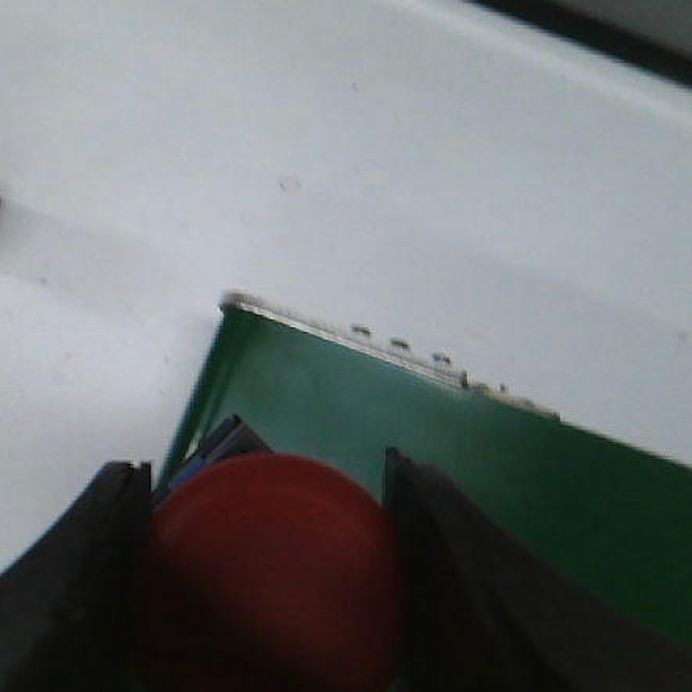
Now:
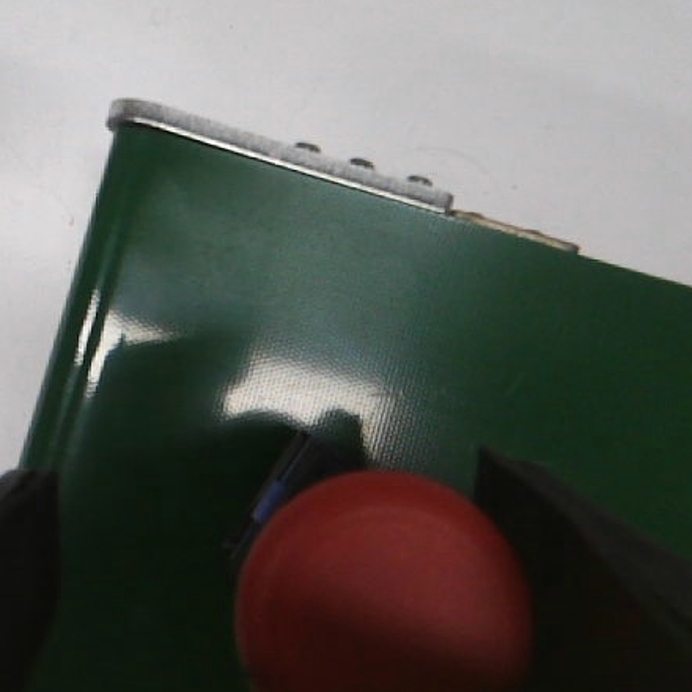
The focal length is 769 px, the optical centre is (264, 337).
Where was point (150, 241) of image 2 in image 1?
[246, 390]
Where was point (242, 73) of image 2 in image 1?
[306, 261]
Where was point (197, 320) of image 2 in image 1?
[275, 450]
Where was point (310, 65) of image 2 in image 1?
[358, 258]
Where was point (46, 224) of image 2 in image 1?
[147, 364]
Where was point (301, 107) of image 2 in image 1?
[349, 289]
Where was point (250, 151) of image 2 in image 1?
[323, 333]
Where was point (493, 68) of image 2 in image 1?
[497, 270]
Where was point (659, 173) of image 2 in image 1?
[628, 359]
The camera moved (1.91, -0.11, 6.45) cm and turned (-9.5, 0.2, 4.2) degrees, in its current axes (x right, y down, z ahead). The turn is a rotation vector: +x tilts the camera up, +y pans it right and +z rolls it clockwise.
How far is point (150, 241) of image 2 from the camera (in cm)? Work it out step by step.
Match in image 1: (246, 390)
Lens distortion: small
Corrected for the turn = (246, 390) rotated by (9.5, -0.2, -4.2) degrees = (243, 264)
Shift in x = 243 - 150 = 93 px
Pixels from centre = 243 - 264 = -21 px
Depth = (focal length * move right - pixels from centre * move ahead) / shift = (769 * 1.91 - (-21) * 6.45) / 93 = (1468.79 - (-135.45)) / 93 = 1604.24 / 93 = 17.2 cm
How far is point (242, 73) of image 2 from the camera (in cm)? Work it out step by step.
Match in image 1: (306, 261)
Lens distortion: small
Corrected for the turn = (306, 261) rotated by (9.5, -0.2, -4.2) degrees = (294, 126)
Shift in y = 126 - 73 = 53 px
Pixels from centre = 126 - 337 = -211 px
Depth = (focal length * move down - pixels from centre * move ahead) / shift = (769 * (-0.11) - (-211) * 6.45) / 53 = (-84.59 - (-1360.95)) / 53 = 1276.36 / 53 = 24.1 cm
